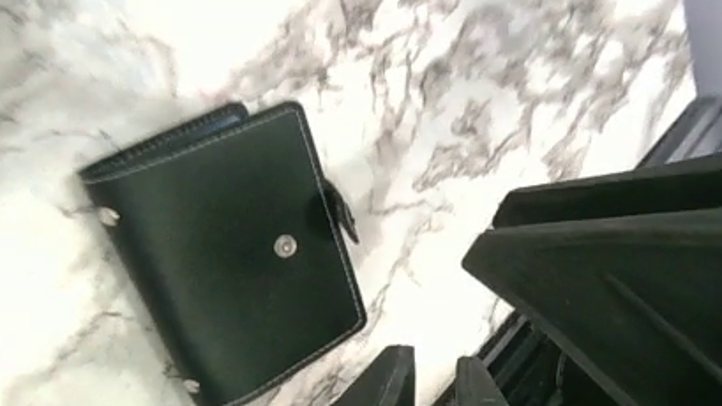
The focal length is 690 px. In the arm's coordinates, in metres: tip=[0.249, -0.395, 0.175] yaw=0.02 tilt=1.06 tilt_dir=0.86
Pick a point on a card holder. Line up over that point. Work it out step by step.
Card holder: at (225, 219)
Spot straight below the gripper: (113, 291)
Error right in the image ≈ 0.032 m
Error up in the image ≈ 0.025 m
Image right, in the arm's axes = (cos(yaw), sin(yaw)) = (cos(0.02), sin(0.02)) = (1.000, 0.020)
Image up, in the arm's axes = (-sin(yaw), cos(yaw)) = (-0.020, 1.000)
Move = error right · image right + error up · image up = 0.032 · (1.000, 0.020) + 0.025 · (-0.020, 1.000) = (0.032, 0.026) m
New position = tip + move = (0.249, -0.395) + (0.032, 0.026) = (0.281, -0.369) m
Distance to move = √(0.032² + 0.026²) = 0.041 m
Lined up to begin with (within 0.02 m)? 0.041 ≥ 0.02, so no
